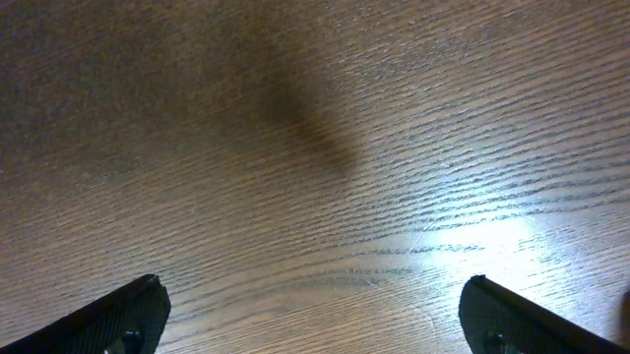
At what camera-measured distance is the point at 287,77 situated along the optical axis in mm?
122

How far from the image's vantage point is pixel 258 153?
0.131 m

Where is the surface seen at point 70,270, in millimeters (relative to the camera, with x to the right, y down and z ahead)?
(-112, 44, 146)

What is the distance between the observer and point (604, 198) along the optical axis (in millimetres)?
137

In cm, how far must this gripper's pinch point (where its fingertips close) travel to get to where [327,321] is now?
7.1

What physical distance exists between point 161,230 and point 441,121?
5.02 inches

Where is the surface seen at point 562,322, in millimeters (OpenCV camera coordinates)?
(51, 30, 64)

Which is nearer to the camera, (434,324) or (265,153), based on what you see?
(265,153)

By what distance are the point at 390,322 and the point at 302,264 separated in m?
0.054

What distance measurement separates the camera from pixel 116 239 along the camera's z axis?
0.142 meters

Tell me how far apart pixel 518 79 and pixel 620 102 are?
4.3cm

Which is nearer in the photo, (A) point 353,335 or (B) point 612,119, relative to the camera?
(B) point 612,119

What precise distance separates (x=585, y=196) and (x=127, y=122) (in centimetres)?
19.5

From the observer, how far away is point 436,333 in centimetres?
15.8

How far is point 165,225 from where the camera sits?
0.459ft

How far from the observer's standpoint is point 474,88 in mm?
124

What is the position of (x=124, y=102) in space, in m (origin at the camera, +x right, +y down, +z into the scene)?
(-0.074, -0.029, 0.125)

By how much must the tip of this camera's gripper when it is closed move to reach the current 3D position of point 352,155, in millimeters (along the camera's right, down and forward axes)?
(17, -43, 37)

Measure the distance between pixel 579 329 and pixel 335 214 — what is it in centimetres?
8.9

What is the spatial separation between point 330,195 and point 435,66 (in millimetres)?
65

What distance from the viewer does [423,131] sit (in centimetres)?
12.9

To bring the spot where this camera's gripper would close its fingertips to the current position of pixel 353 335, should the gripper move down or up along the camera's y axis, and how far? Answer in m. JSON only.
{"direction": "down", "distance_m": 0.045}

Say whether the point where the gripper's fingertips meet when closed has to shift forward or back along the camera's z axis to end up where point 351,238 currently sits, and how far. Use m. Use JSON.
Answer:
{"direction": "forward", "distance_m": 0.047}

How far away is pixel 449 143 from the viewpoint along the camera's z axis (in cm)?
13.0
